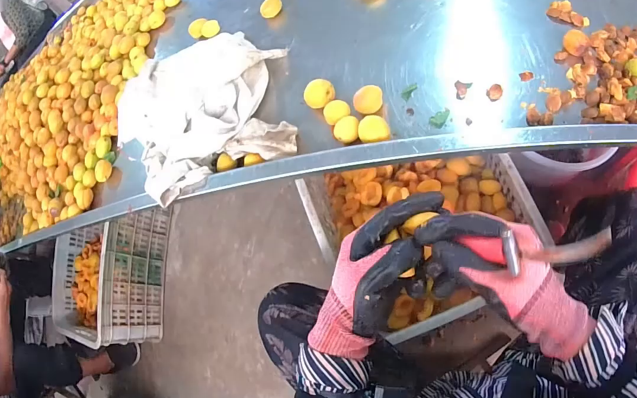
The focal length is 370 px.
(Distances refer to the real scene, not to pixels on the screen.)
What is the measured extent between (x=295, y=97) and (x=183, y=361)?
87.2cm

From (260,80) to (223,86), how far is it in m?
0.067

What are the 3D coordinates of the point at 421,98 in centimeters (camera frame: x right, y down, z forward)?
(14.2, -14.9, 50.3)

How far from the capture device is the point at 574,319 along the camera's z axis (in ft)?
0.715

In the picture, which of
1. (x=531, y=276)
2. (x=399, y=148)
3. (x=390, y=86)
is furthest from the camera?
(x=390, y=86)

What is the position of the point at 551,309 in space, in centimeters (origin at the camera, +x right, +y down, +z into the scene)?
(17.2, 8.2, 22.4)

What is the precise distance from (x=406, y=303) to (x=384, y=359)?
0.472 ft

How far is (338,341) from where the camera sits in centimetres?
29.8

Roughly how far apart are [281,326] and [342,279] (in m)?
0.226

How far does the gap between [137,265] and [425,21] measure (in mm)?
985

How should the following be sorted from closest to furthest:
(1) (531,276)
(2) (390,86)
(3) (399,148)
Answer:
(1) (531,276) → (3) (399,148) → (2) (390,86)

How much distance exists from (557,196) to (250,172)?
635 mm

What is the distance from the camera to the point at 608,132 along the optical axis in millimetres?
338

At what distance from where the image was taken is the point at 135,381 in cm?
108.8

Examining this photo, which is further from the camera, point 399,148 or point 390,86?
point 390,86

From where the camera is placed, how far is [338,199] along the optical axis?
2.662 feet

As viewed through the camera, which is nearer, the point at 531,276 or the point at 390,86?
the point at 531,276

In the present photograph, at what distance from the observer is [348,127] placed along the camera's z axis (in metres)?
0.494

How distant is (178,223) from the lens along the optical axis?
114.3 cm

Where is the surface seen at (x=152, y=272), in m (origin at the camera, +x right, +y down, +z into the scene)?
(-0.547, 0.207, 1.069)

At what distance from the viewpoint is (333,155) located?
462 millimetres

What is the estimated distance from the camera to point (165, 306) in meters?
1.079
